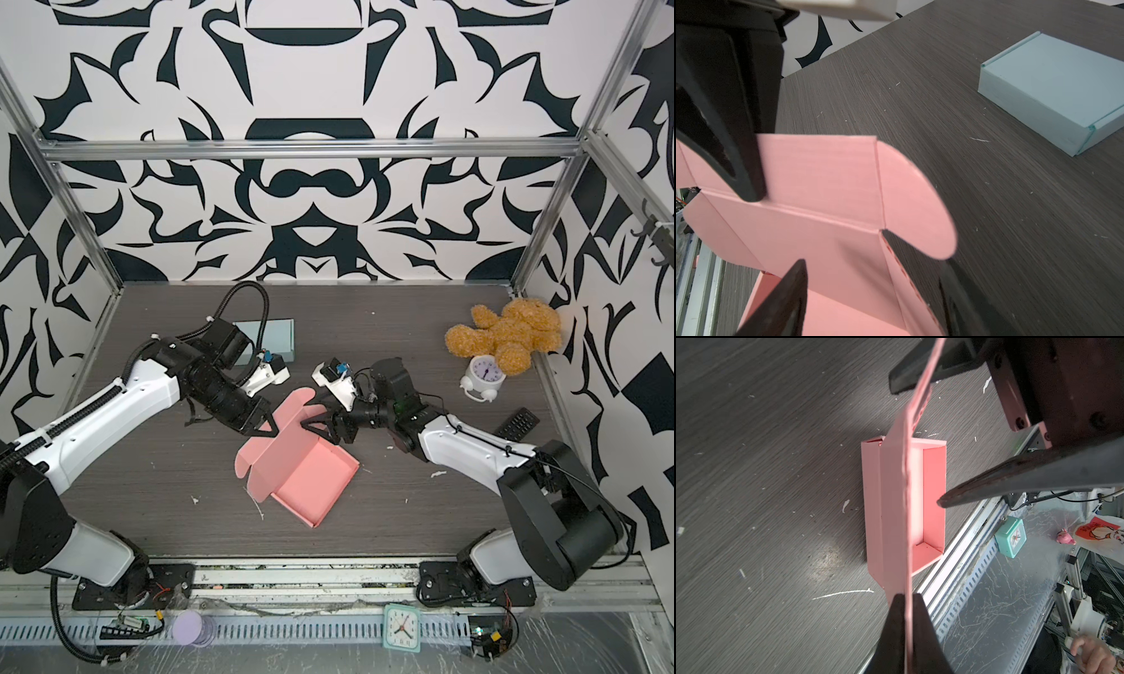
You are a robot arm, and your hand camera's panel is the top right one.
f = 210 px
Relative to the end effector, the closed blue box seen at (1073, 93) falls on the right.
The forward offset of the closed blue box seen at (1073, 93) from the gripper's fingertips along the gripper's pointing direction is 17 centimeters.
